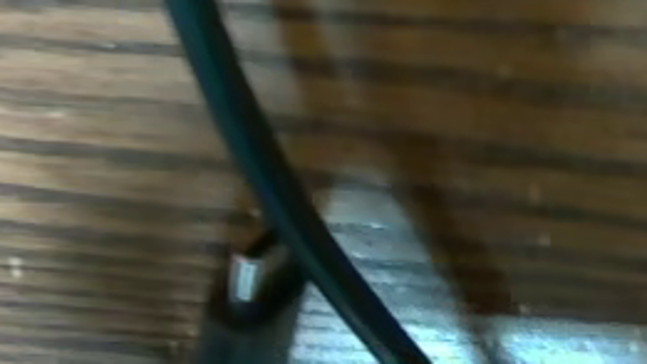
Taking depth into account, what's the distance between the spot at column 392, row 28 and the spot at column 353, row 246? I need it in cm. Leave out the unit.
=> 2.5
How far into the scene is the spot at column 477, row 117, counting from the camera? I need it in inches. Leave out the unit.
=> 3.2
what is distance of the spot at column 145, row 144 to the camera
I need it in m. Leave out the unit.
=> 0.090
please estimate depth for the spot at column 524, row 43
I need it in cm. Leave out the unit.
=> 7.6
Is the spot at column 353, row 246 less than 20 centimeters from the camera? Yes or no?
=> yes
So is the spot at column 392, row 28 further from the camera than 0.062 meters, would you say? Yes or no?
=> yes
